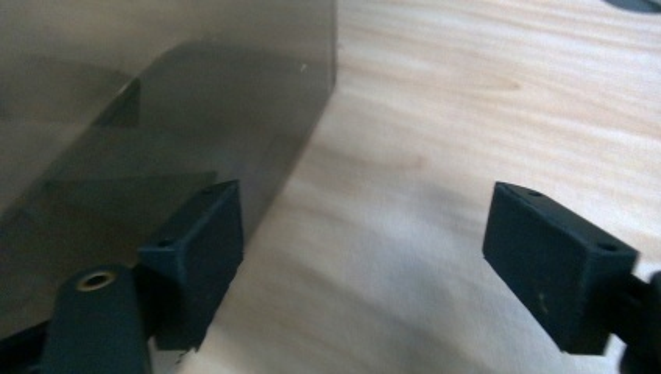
Question: How far is point (309,253) from me, looking through this camera?
A. 13.4cm
B. 8.8cm
C. 20.6cm
Answer: A. 13.4cm

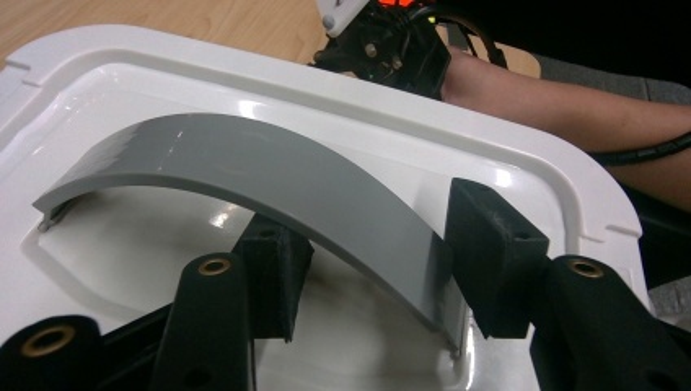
Question: How far is point (536,144) from me, looking through this camera?
A. 31.0cm
B. 15.2cm
Answer: B. 15.2cm

